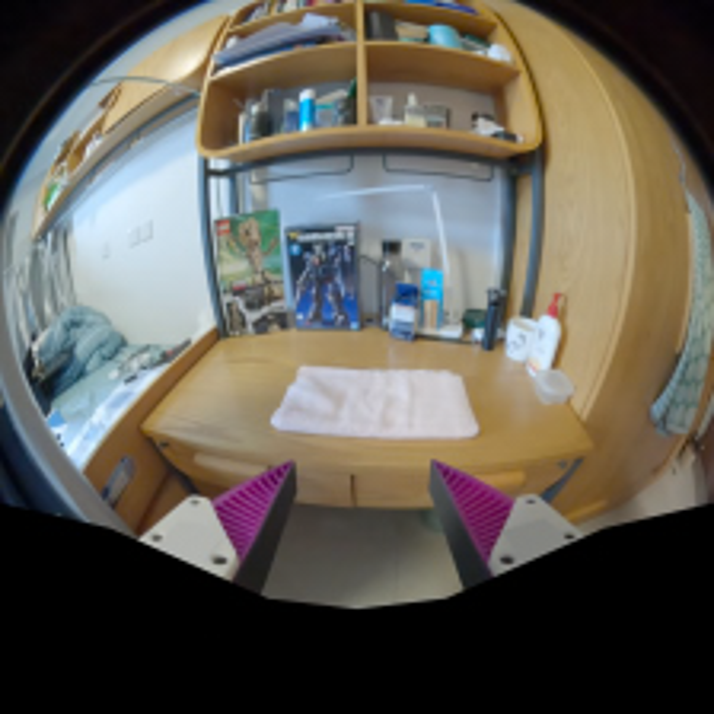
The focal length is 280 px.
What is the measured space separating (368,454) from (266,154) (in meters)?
0.761

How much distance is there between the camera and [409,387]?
1.806 ft

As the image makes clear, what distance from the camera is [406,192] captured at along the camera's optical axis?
752 millimetres

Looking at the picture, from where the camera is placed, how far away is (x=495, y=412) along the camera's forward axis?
1.558ft

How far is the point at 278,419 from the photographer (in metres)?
0.475

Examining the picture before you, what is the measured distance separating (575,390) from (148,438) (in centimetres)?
94.4

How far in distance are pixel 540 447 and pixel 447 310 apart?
502mm

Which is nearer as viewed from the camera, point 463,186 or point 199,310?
point 463,186

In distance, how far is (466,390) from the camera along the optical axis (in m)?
0.543

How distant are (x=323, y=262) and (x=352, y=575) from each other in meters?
1.096

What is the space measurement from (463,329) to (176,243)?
3.701 feet

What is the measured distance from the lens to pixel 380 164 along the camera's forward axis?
71.4 cm

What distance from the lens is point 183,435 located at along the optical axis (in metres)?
0.439

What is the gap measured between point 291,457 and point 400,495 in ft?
0.648

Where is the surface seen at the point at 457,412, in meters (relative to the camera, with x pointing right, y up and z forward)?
(0.179, -0.102, 0.472)

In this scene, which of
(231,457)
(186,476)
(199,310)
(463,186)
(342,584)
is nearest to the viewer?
(231,457)

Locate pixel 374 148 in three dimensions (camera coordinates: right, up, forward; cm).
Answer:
(4.4, 54.1, 57.6)

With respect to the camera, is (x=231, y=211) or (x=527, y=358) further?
(x=231, y=211)

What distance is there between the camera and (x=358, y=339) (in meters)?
0.757

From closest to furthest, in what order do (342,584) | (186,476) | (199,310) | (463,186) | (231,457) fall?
(231,457)
(186,476)
(463,186)
(342,584)
(199,310)

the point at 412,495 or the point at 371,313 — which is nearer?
the point at 412,495

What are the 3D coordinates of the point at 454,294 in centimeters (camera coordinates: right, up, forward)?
(32.6, 20.7, 89.1)

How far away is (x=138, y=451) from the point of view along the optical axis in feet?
1.433
